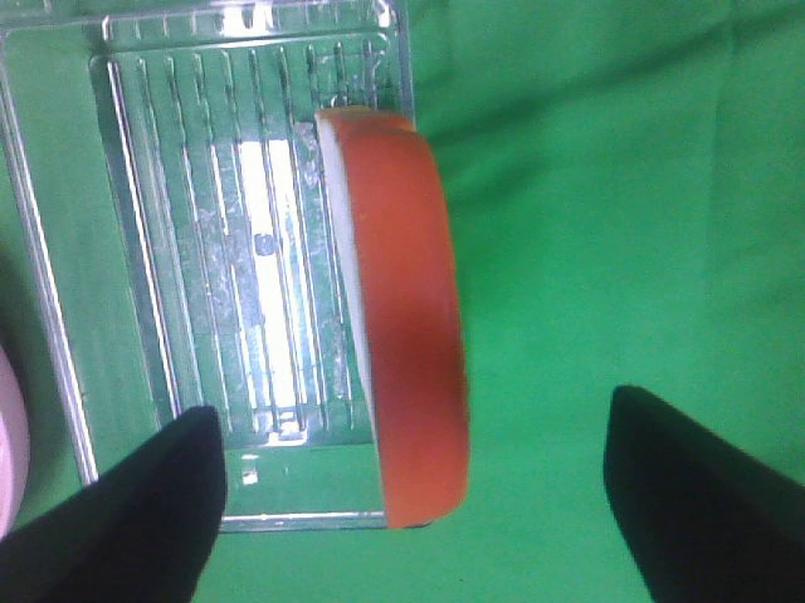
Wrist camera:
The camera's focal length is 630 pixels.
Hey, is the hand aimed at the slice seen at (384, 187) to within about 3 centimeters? no
